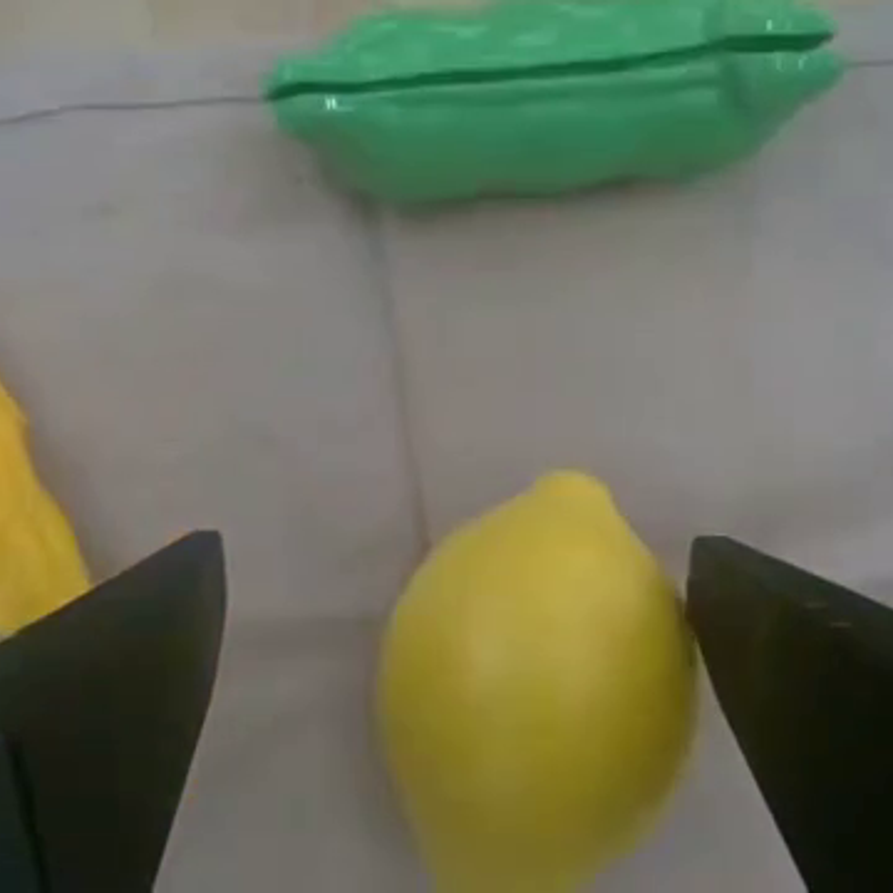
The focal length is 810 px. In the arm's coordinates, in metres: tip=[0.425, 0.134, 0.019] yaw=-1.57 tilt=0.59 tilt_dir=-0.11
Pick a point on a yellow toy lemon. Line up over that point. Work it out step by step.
Yellow toy lemon: pixel (537, 648)
Spot straight below the gripper: (468, 580)
Gap right in the image ≈ 0.007 m
Gap up in the image ≈ -0.009 m
Image right, in the arm's axes = (cos(yaw), sin(yaw)) = (cos(-1.57), sin(-1.57)) = (0.001, -1.000)
Image up, in the arm's axes = (-sin(yaw), cos(yaw)) = (1.000, 0.001)
Move = gap right × image right + gap up × image up = 0.007 × (0.001, -1.000) + (-0.009) × (1.000, 0.001) = (-0.009, -0.007) m
Goal = tip + move = (0.425, 0.134) + (-0.009, -0.007) = (0.416, 0.127) m
Distance to move = √((-0.009)² + (-0.007)²) = 0.011 m
Lined up before the move (within 0.02 m)? 0.011 < 0.02, so yes
